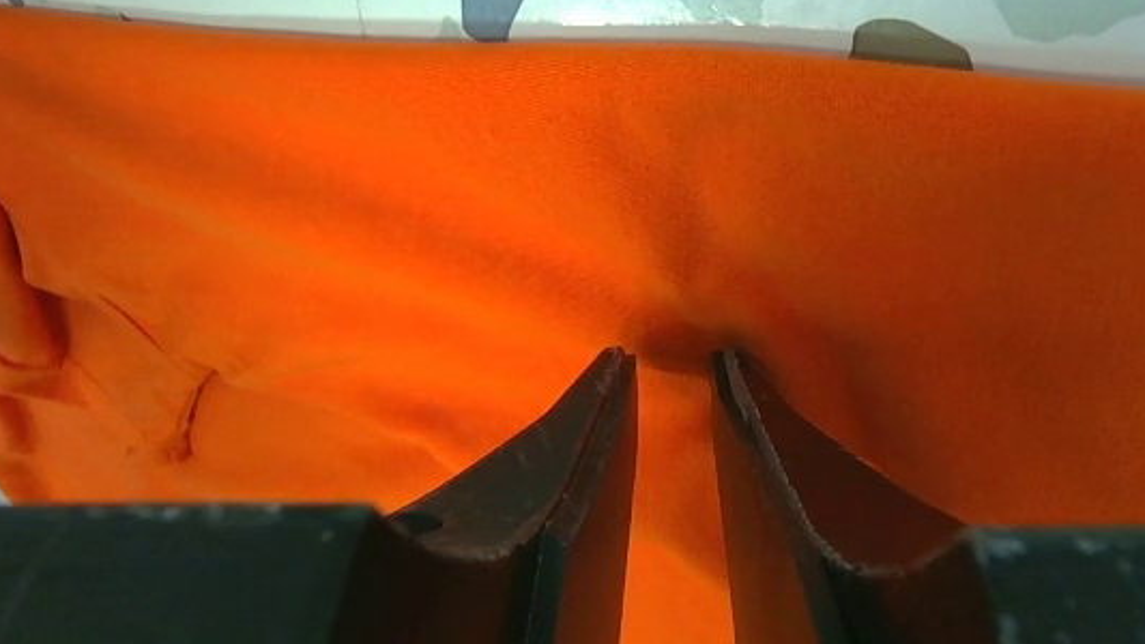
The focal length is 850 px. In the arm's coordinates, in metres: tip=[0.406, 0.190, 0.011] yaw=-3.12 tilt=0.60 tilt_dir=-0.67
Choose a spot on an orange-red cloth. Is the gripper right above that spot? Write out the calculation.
Orange-red cloth: at (291, 269)
Spot straight below the gripper: (679, 359)
Gap right in the image ≈ -0.100 m
Gap up in the image ≈ -0.007 m, after correcting for the viewing angle (in raw pixels, the point is above the landing spot)
Image right, in the arm's axes = (cos(yaw), sin(yaw)) = (cos(-3.12), sin(-3.12)) = (-1.000, -0.022)
Image up, in the arm's axes = (-sin(yaw), cos(yaw)) = (0.022, -1.000)
Move = gap right × image right + gap up × image up = -0.100 × (-1.000, -0.022) + (-0.007) × (0.022, -1.000) = (0.100, 0.009) m
New position = tip + move = (0.406, 0.190) + (0.100, 0.009) = (0.506, 0.199) m
Length of the move = √(0.100² + 0.009²) = 0.100 m
Lined up (within 0.02 m)? 0.100 ≥ 0.02, so no
